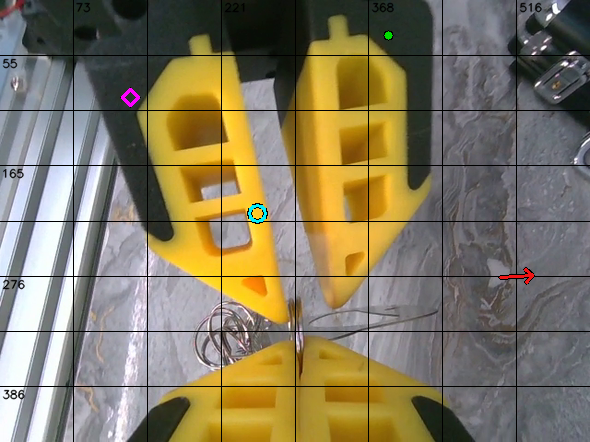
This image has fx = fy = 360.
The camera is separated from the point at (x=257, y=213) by 7.6 cm.
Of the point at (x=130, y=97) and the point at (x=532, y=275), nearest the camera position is the point at (x=130, y=97).
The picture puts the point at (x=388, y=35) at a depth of 7.2 cm.
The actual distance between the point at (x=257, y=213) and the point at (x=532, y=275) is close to 27.2 cm.
